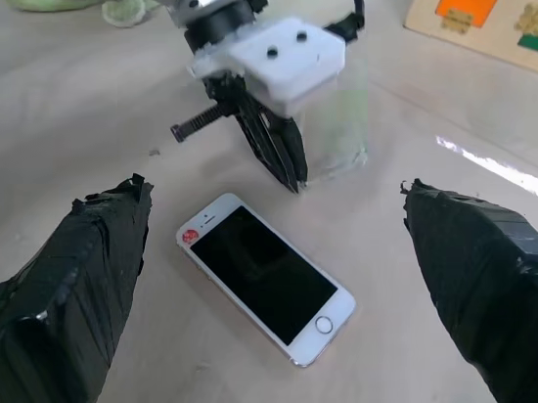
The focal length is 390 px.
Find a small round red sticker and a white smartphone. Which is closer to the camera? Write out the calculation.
Small round red sticker: at (191, 236), depth: about 26.1 cm
White smartphone: at (299, 305), depth: about 22.9 cm
Compare the depths: 22.9 < 26.1
Closer to the camera: white smartphone
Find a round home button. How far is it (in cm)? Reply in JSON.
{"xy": [324, 324], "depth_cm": 22.3}
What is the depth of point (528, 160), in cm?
31.5
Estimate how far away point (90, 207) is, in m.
0.078
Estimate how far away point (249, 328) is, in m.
0.229
